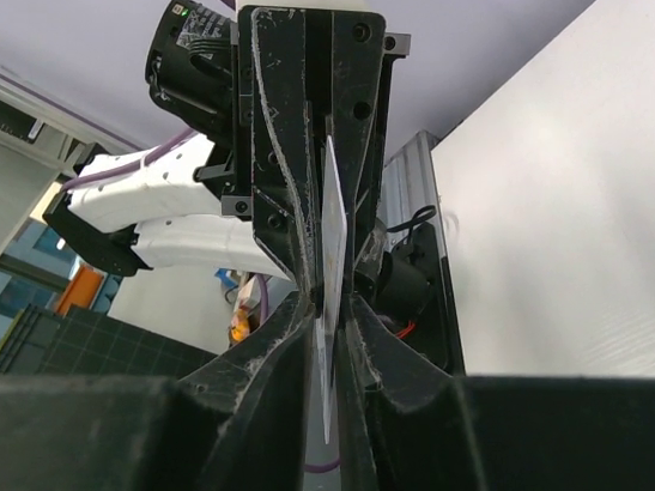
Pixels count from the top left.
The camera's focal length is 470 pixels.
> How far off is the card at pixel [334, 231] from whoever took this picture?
Its depth is about 14.2 cm.
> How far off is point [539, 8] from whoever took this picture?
Its depth is about 56.0 cm.
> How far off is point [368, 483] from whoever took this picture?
Its depth is about 6.1 cm.
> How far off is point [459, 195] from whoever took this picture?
Its depth is about 54.9 cm.
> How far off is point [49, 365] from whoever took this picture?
Its depth is about 188.9 cm.
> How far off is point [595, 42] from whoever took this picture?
Its depth is about 46.9 cm.
